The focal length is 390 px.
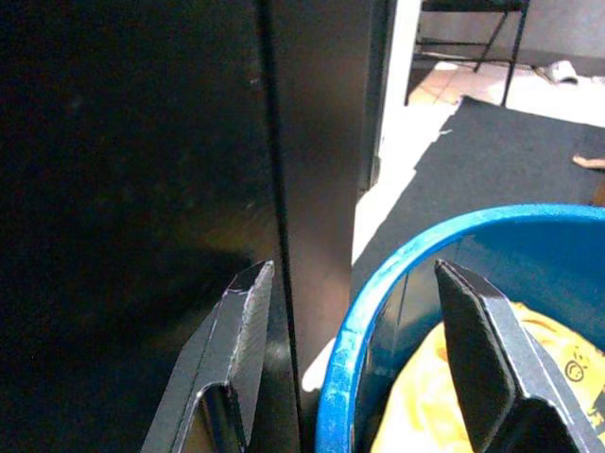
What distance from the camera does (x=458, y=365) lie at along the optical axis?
0.09 meters

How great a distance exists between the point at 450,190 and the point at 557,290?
892 millimetres

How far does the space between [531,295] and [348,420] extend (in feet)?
0.66

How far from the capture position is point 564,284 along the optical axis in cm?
26.8

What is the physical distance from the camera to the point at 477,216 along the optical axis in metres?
0.24

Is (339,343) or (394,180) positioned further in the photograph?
(394,180)

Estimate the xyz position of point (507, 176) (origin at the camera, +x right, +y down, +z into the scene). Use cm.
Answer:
(61.7, -15.7, 116.0)

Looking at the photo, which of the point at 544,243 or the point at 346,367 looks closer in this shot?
the point at 346,367

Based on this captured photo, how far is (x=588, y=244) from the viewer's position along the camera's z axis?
0.25m

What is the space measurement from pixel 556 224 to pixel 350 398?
0.601ft

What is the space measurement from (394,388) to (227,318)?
217mm

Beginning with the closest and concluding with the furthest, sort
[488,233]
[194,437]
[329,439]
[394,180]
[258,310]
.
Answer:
[194,437], [258,310], [329,439], [488,233], [394,180]

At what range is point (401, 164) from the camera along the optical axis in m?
1.22

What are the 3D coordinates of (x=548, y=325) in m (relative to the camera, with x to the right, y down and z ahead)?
(0.177, 0.070, 0.276)

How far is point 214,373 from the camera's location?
0.07 m

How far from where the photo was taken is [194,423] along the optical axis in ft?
0.21

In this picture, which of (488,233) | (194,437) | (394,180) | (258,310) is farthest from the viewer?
(394,180)

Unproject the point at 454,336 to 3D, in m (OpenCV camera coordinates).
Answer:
(0.037, 0.027, 0.095)

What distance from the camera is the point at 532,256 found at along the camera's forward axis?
259 millimetres

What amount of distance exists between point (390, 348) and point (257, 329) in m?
0.18

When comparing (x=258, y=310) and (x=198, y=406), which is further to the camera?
(x=258, y=310)

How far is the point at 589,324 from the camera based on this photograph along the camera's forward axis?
0.915ft
